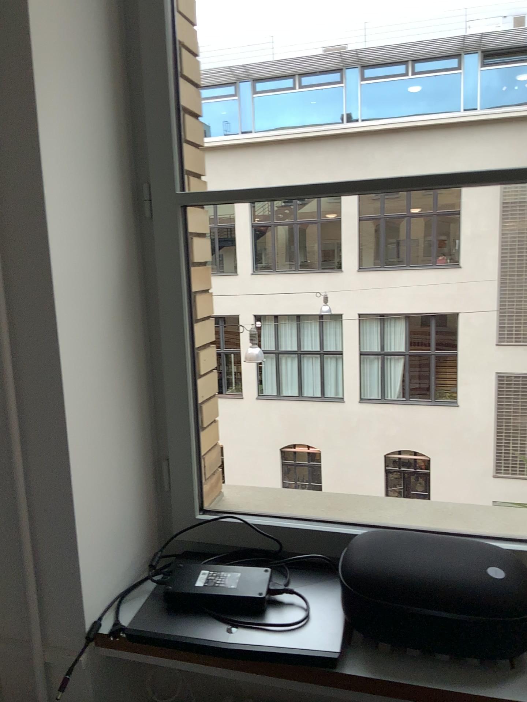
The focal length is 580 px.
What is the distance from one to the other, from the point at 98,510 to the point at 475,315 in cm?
181

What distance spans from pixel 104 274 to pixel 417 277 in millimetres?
1584

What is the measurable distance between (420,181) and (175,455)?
764mm

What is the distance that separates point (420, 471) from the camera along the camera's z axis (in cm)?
197

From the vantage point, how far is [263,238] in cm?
432

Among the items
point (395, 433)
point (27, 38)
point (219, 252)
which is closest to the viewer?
point (27, 38)

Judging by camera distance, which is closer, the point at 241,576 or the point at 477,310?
the point at 241,576

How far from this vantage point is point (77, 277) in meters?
1.04

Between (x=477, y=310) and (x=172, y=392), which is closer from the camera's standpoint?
(x=172, y=392)

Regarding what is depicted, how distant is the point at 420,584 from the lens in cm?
97

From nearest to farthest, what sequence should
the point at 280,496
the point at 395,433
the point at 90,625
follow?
the point at 90,625
the point at 280,496
the point at 395,433

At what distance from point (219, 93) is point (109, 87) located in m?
2.84

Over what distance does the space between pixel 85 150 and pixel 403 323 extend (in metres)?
1.86

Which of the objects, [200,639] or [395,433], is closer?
[200,639]

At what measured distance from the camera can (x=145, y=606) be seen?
1117mm

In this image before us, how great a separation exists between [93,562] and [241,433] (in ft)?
5.29

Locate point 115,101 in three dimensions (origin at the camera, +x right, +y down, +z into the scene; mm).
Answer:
(-292, -481, 1159)

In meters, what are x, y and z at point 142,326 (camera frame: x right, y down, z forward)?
(-0.26, -0.04, 1.27)

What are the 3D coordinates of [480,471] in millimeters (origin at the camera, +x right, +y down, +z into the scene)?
(933, 550, 2496)

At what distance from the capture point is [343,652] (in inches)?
41.8

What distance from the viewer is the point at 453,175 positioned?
108cm

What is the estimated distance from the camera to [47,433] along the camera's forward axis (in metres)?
1.03

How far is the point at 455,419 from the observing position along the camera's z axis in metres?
2.51
